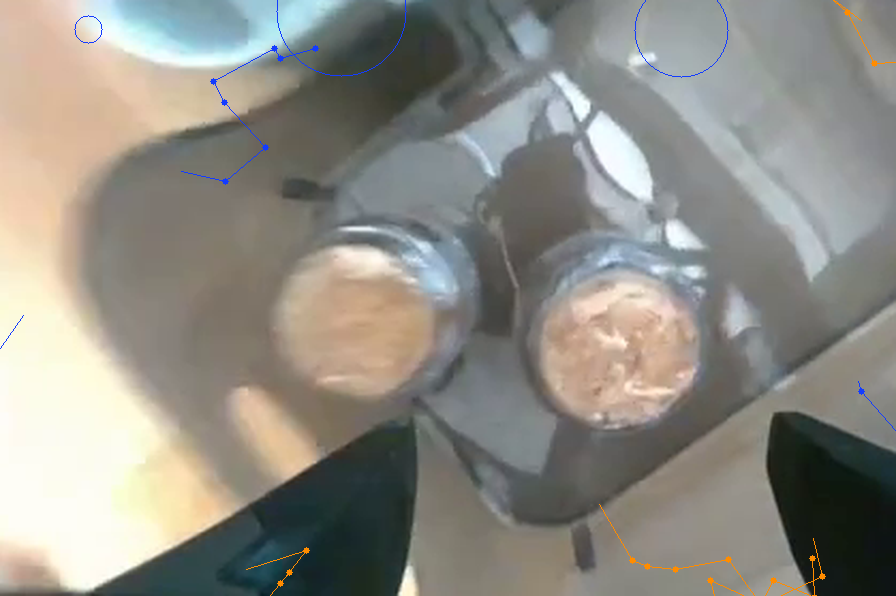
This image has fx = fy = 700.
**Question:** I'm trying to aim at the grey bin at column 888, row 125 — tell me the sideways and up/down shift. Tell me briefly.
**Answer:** Shift 87 mm to the right and 43 mm up.

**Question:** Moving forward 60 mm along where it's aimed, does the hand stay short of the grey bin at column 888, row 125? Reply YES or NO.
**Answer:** YES

